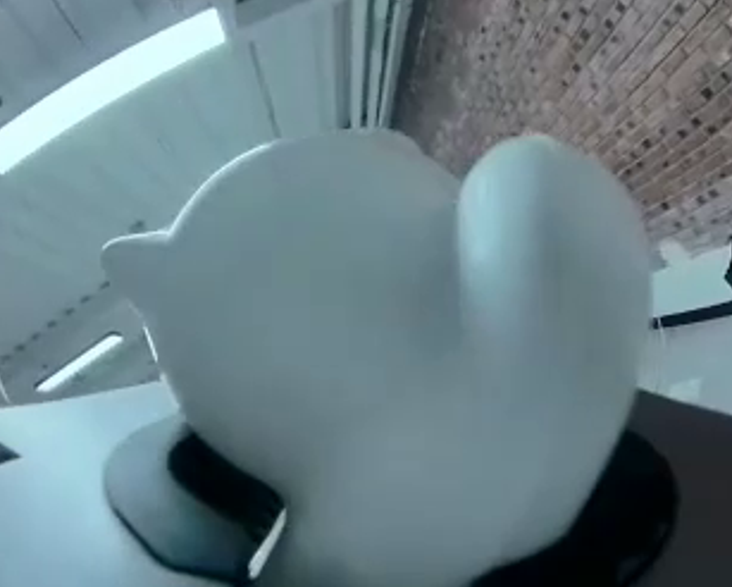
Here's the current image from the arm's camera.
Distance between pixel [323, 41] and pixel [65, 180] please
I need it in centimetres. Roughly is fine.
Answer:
approx. 196cm
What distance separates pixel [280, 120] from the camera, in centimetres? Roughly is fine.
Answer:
approx. 253cm
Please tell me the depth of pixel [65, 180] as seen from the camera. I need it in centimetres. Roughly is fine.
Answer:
approx. 190cm
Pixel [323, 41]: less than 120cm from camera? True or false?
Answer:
false
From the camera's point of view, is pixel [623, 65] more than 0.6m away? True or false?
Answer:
true
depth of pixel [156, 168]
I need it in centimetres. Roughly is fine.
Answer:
approx. 228cm
